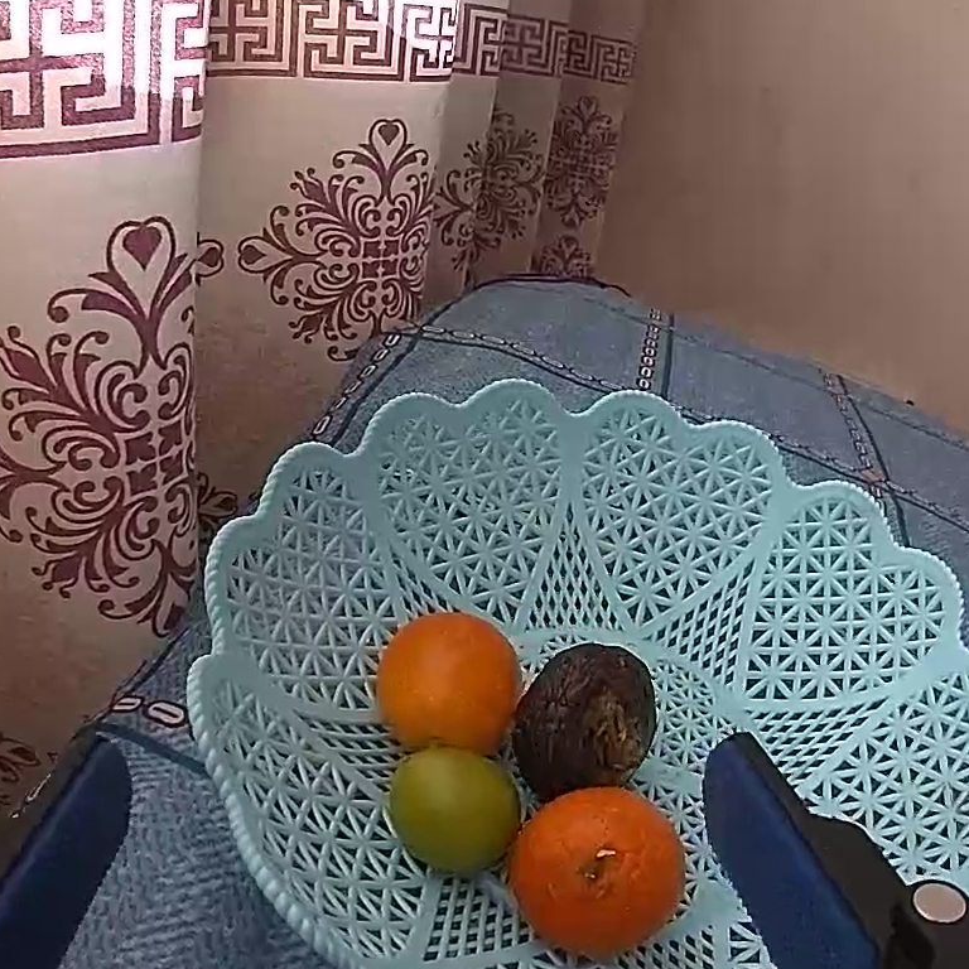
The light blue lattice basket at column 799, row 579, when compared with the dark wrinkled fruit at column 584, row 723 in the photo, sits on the right.
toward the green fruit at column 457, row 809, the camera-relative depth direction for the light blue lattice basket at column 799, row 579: closer
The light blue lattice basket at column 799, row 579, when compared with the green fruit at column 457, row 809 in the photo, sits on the right.
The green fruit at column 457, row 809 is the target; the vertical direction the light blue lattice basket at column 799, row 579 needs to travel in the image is down.
